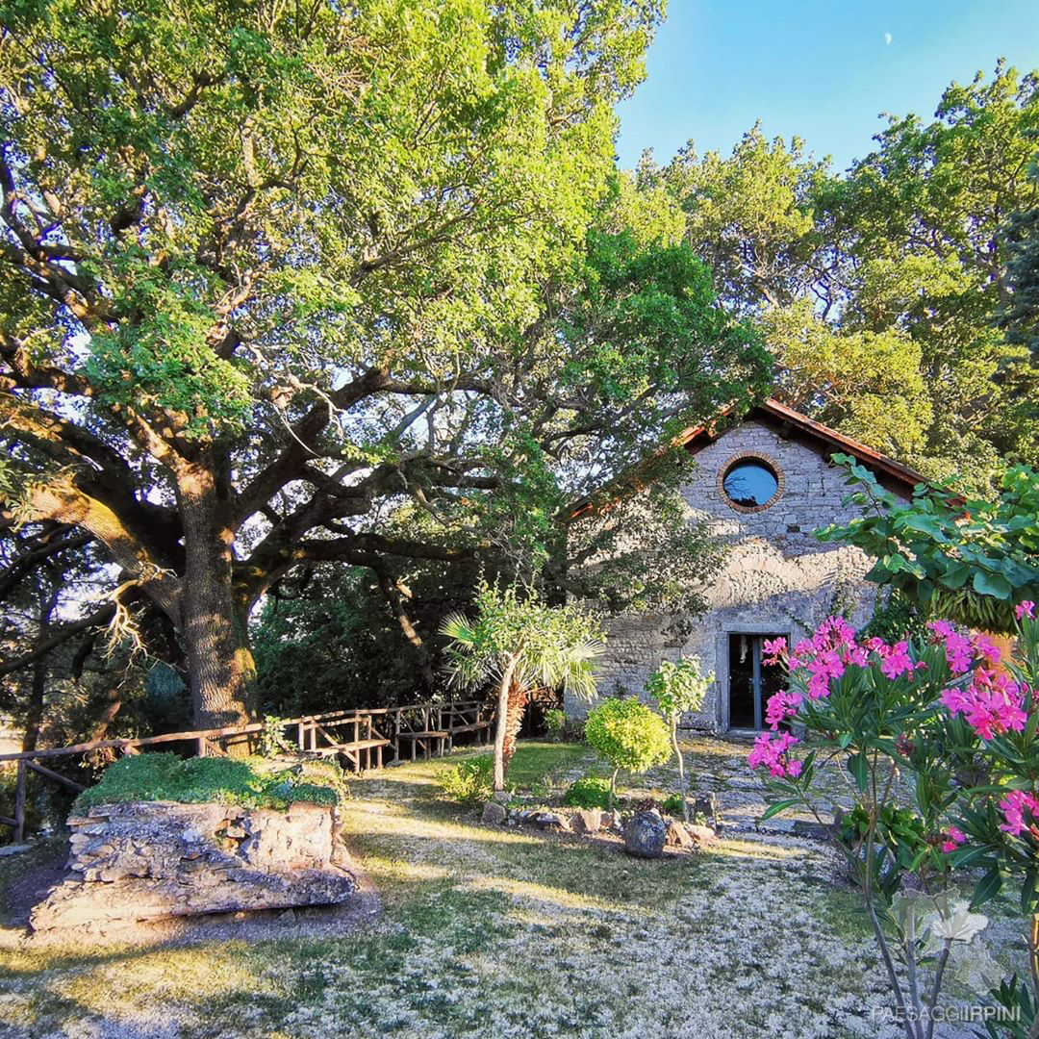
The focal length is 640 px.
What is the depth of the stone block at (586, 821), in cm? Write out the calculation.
Edge pixels: (570, 821), (601, 821)
Real span ~ 35.4 cm
Apparent span = 601 - 570 = 31 px
Depth = focal length * real span / apparent span = 640 * 35.4 / 31 = 730.8 cm
